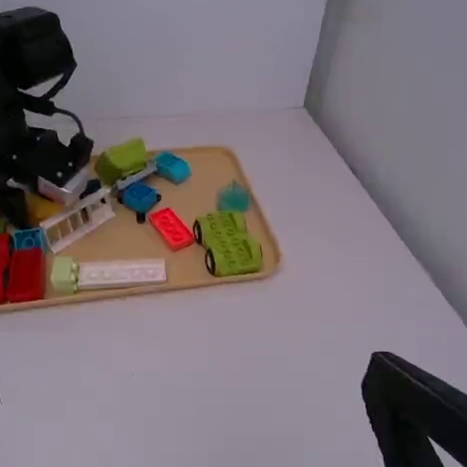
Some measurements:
The gripper backs away from the car located at [233, 253] by moving to the left.
The wheel located at [211, 263] reaches the car located at [233, 253] after moving, by the camera's directions, 2.5 cm to the right, 1.1 cm up and 0.4 cm forward.
